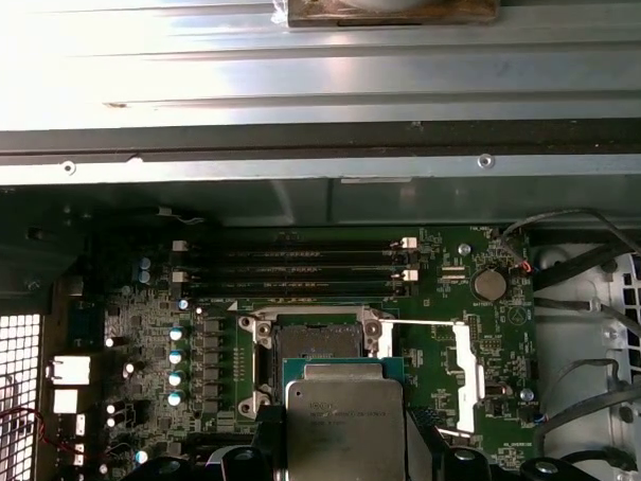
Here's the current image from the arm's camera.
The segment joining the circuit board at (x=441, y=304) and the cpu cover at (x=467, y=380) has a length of 6 cm.
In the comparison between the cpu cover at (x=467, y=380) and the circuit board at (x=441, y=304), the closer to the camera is the cpu cover.
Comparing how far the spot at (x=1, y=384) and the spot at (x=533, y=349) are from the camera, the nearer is the spot at (x=1, y=384).
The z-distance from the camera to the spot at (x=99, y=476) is 26 cm.
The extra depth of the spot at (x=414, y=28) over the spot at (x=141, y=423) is 5 cm.
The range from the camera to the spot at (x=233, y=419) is 27 cm.
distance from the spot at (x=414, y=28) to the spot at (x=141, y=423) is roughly 34 cm
